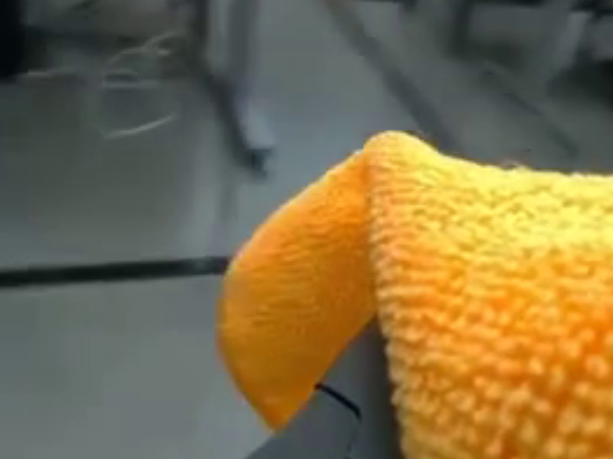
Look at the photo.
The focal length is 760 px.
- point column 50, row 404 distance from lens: 160 cm
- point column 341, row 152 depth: 263 cm
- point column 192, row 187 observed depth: 232 cm
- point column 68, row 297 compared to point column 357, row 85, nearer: point column 68, row 297
